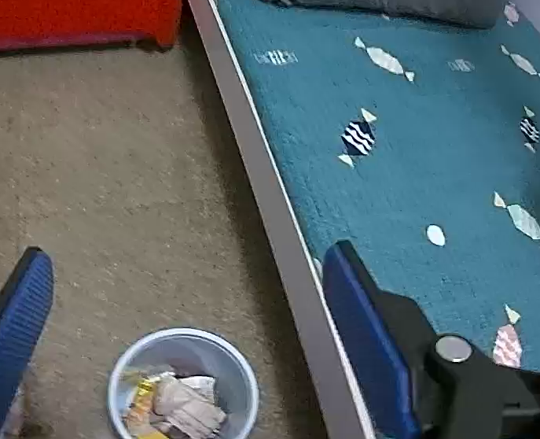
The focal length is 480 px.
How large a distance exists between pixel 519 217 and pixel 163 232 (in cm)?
84.2

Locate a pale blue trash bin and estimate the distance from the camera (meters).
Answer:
(183, 396), 0.899 meters

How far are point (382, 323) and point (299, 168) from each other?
0.772 metres

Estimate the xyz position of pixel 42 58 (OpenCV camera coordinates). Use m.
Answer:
(-0.728, -0.506, 1.370)

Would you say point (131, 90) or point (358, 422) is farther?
point (131, 90)

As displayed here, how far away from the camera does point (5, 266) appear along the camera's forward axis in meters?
1.026

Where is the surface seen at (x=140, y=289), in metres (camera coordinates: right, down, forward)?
(-0.298, 0.171, 1.103)

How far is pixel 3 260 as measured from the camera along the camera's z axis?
3.382ft

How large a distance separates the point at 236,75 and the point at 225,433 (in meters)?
0.732

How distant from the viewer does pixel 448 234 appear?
86.3 centimetres

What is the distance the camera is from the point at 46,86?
4.342 feet

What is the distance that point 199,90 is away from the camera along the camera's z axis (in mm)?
1479

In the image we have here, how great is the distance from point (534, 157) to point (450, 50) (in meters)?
0.381

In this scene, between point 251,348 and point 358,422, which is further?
point 251,348

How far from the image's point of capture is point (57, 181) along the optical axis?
1.183 metres

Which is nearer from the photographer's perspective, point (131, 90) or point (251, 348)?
point (251, 348)

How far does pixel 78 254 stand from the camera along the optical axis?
110.0 cm

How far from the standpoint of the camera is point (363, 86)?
1.030 m

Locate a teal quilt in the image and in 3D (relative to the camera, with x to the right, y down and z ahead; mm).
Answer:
(417, 153), at (306, -124, 959)
